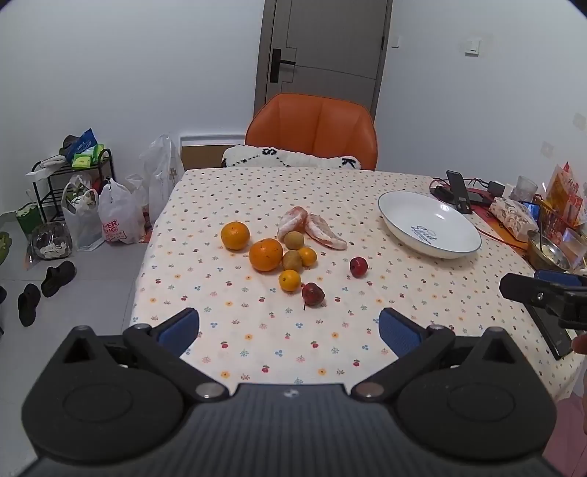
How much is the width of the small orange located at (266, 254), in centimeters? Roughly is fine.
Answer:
Approximately 4 cm.
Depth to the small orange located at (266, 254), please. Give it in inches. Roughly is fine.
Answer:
It's about 13 in away.
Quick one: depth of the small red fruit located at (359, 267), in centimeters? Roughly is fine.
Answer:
It's roughly 35 cm from the lens.
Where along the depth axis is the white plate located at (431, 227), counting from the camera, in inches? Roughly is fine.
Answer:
That's 19 in.
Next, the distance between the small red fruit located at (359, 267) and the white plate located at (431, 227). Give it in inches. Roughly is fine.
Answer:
I get 9 in.
